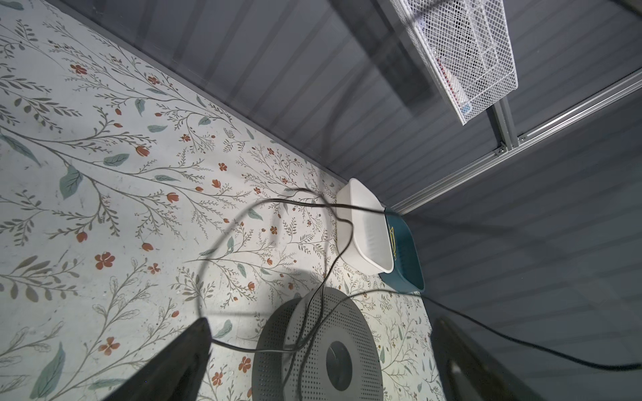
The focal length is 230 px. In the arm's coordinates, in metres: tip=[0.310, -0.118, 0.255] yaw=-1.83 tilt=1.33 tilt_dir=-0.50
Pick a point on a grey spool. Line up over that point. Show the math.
Grey spool: pixel (342, 369)
Spot straight below the gripper: (149, 393)
Gap right in the image ≈ 0.218 m
Gap up in the image ≈ 0.033 m
Image right, in the arm's axes = (cos(yaw), sin(yaw)) = (cos(-1.83), sin(-1.83)) = (-0.256, -0.967)
Image up, in the arm's axes = (-sin(yaw), cos(yaw)) = (0.967, -0.256)
Move = gap right · image right + gap up · image up = 0.218 · (-0.256, -0.967) + 0.033 · (0.967, -0.256) = (-0.024, -0.219) m
Goal = tip + move = (0.310, -0.118) + (-0.024, -0.219) = (0.286, -0.337) m
Length of the move = √((-0.024)² + (-0.219)²) = 0.220 m
Lined up before the move (within 0.02 m)? 0.220 ≥ 0.02, so no
